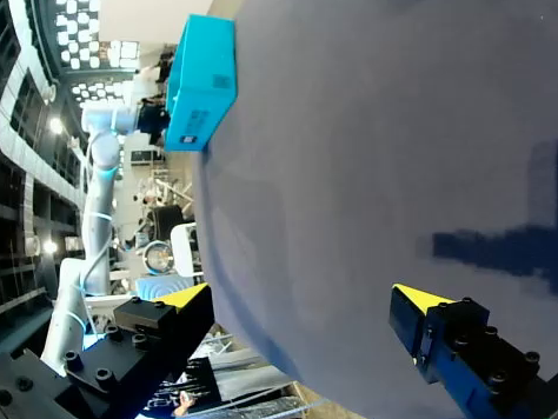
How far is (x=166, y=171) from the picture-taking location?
6614 mm

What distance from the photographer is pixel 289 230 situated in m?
0.387

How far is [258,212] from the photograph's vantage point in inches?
18.86

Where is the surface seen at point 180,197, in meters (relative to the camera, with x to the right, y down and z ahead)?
(-1.921, -0.224, 4.568)

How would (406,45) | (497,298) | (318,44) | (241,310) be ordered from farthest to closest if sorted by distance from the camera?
(241,310) → (318,44) → (406,45) → (497,298)

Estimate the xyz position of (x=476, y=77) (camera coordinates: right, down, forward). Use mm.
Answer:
(156, -106, 130)

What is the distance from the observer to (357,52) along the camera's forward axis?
235mm

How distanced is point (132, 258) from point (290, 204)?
7.357 meters

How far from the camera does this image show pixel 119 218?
638.8cm

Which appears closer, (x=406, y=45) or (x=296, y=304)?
(x=406, y=45)

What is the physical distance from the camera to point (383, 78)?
0.697ft

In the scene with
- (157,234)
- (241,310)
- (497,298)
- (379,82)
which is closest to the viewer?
(497,298)

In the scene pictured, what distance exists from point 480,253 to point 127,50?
797.8cm

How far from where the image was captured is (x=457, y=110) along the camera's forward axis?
0.153 m

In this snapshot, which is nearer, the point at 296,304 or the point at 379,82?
the point at 379,82

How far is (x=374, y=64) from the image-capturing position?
0.218 m

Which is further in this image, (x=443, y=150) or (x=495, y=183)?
(x=443, y=150)

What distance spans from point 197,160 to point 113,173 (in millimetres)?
353

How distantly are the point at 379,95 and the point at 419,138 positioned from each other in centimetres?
6.6

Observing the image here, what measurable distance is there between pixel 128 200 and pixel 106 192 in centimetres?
719.5

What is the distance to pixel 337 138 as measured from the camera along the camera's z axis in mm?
282

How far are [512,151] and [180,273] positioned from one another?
85.21 inches

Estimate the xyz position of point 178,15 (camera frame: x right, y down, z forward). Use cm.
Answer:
(-240.3, -426.0, 396.1)
